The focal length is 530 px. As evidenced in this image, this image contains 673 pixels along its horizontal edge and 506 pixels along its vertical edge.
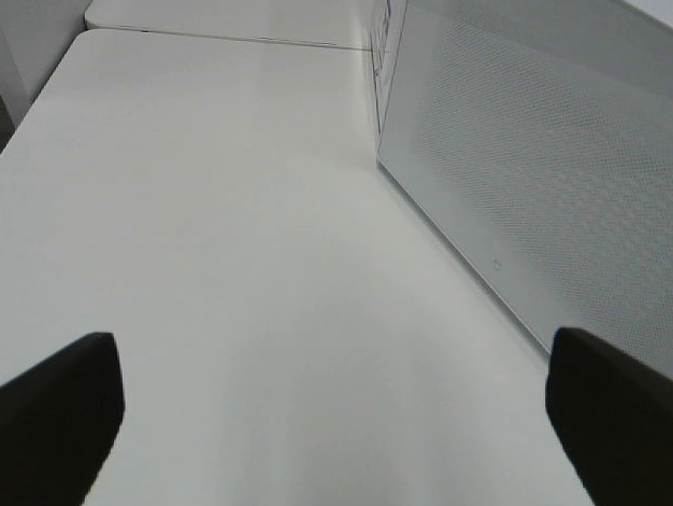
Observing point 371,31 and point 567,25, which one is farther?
point 371,31

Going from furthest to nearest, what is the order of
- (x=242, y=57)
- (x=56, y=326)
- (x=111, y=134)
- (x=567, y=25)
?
(x=242, y=57) > (x=111, y=134) > (x=56, y=326) > (x=567, y=25)

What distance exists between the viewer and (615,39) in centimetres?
27.7

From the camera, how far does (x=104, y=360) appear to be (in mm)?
112

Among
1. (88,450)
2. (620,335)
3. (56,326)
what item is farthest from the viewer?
(56,326)

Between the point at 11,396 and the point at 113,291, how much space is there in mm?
342

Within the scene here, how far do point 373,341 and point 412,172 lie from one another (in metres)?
0.17

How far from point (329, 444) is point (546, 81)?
0.27 m

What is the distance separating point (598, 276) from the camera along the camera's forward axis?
0.34 m

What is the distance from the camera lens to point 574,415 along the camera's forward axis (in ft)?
0.37

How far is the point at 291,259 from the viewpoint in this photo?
1.465ft

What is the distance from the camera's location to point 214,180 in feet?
1.64

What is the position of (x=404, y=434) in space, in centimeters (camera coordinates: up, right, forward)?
(-12.0, 4.5, 35.9)

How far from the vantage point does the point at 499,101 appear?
36.7 centimetres

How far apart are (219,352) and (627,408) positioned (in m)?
0.32

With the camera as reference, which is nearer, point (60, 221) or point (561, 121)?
point (561, 121)

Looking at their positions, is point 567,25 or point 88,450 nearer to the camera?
point 88,450

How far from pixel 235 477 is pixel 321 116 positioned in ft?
1.25

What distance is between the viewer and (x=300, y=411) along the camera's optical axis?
36.1 cm

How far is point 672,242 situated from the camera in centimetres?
28.7

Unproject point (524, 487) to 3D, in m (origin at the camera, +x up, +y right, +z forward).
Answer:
(-0.147, 0.118, 0.344)

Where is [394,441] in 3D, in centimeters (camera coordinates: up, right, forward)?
(-12.3, 3.8, 35.4)

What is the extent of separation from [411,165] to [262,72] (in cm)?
24.6
